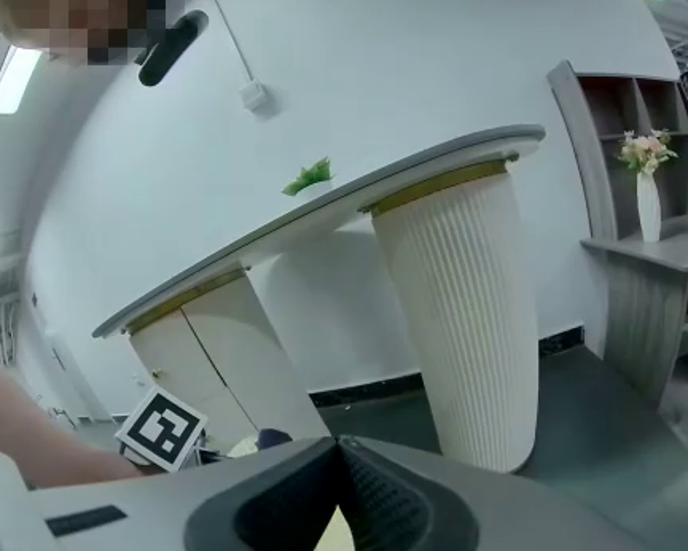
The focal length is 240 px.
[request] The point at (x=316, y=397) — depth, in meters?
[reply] 1.060 m
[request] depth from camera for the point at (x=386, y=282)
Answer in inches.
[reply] 35.2 in
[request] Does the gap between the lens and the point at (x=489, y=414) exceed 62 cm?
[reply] no
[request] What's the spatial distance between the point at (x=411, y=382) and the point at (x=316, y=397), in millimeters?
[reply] 464 mm
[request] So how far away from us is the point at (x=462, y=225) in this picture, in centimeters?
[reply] 35.6 cm
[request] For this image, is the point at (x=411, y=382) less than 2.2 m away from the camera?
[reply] yes
